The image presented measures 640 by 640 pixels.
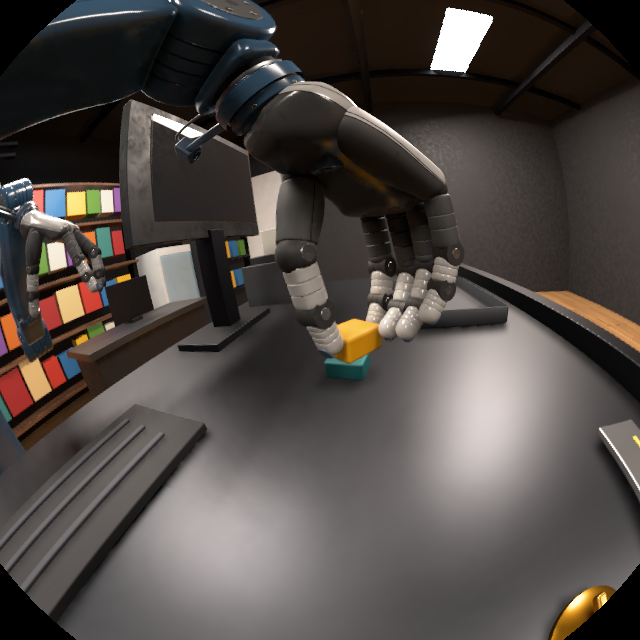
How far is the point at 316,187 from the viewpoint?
0.537ft

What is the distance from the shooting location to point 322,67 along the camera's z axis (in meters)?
1.923

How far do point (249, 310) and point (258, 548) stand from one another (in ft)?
2.325

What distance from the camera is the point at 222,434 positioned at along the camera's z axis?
0.258 meters

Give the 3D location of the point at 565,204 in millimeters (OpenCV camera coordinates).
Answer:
(4787, -2252, 2563)

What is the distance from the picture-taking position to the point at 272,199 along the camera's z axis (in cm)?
370.4

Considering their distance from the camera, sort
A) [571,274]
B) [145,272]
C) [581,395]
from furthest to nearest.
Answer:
[571,274]
[145,272]
[581,395]

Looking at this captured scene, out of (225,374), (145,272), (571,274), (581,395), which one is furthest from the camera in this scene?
(571,274)

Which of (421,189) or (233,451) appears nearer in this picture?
(421,189)

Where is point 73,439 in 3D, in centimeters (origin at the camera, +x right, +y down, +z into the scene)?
(-40.8, 19.8, 21.3)

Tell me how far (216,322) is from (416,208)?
599 mm

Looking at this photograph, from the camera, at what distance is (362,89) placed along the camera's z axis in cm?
250.4

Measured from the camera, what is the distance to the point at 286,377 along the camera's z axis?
37.8 cm

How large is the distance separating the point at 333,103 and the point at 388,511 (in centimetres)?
27.8

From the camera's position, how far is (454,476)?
0.522 feet

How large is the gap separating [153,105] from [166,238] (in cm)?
361.9

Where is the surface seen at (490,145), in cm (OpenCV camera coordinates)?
(298.8, -305.8, 270.4)

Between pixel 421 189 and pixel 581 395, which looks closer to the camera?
pixel 421 189

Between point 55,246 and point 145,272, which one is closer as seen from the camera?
point 55,246

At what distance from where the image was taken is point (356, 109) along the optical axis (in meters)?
0.101

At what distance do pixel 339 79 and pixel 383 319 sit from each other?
3.692 m

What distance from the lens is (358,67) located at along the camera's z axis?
1.935 meters

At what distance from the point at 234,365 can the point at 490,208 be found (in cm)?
455.9
